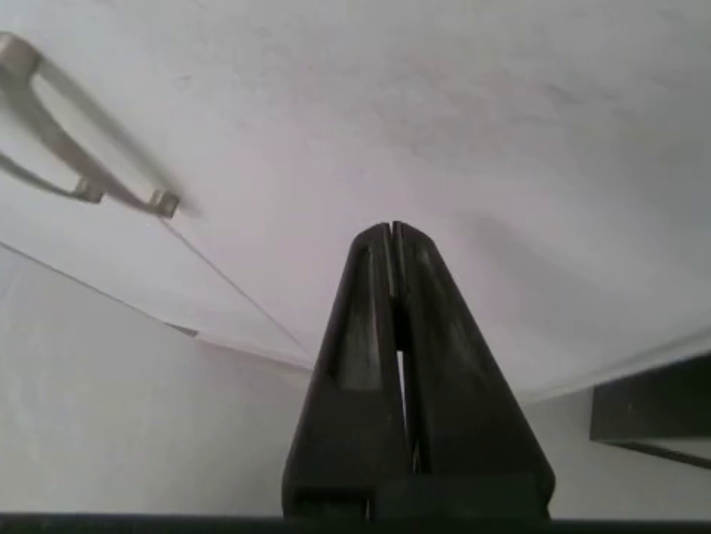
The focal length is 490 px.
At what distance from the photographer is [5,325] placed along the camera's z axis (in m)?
0.998

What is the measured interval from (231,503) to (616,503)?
0.645m

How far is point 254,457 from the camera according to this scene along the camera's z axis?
2.915 ft

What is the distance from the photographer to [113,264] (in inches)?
18.11

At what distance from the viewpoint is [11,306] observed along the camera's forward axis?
1010mm

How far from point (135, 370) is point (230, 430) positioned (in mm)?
219

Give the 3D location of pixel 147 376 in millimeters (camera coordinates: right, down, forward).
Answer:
(-400, 209, 928)

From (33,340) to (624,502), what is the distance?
1117mm

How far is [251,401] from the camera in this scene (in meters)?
0.900

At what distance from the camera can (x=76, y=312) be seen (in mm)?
980

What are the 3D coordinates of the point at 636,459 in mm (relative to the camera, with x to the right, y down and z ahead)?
(462, 316, 789)

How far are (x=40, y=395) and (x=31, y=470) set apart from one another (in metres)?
0.143

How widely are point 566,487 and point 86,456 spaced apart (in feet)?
2.846

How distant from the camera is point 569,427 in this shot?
80.8 centimetres

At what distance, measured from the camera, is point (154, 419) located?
3.024 feet

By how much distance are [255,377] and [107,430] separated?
308 millimetres

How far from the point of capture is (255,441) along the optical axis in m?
0.891

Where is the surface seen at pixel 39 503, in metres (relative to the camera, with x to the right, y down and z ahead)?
(-0.594, 0.444, 0.903)
